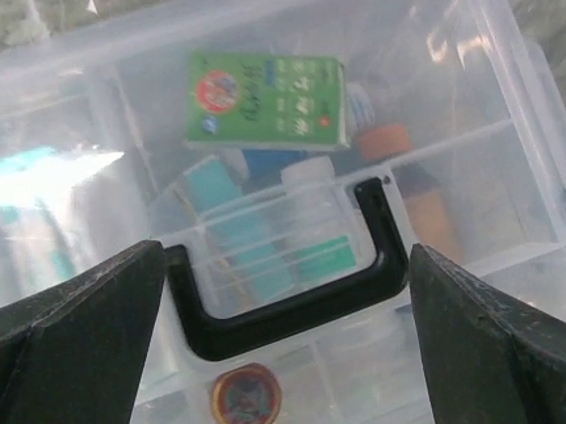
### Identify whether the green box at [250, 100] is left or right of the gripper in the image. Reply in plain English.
Left, as far as I can tell.

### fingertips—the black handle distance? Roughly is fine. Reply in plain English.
About 4 centimetres from the black handle.

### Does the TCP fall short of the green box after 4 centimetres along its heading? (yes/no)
Yes.

